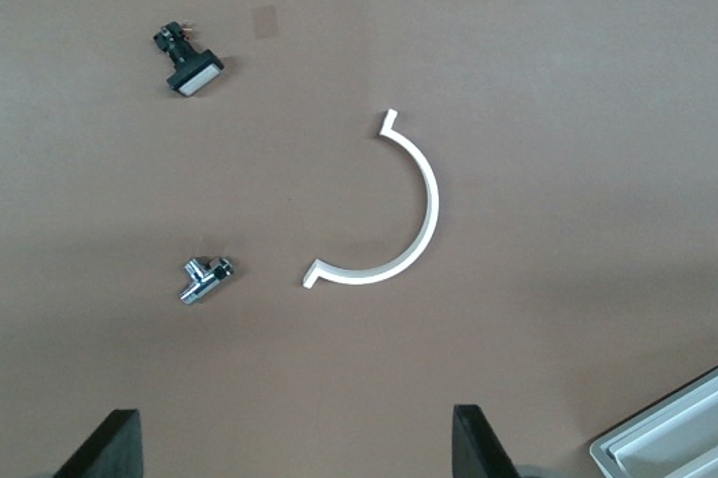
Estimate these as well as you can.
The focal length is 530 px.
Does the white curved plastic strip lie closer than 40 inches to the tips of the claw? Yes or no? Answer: yes
